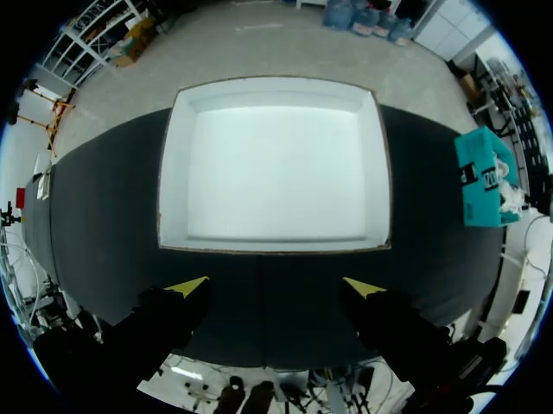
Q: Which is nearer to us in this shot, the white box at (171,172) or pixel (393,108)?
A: The white box at (171,172)
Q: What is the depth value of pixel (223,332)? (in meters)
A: Roughly 0.35 meters
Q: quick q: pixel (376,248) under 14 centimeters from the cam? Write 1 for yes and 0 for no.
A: 0
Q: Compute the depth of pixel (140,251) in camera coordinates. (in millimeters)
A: Roughly 353 millimeters
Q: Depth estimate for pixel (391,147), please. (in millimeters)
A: Roughly 351 millimeters
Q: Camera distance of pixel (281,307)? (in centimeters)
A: Roughly 35 centimeters
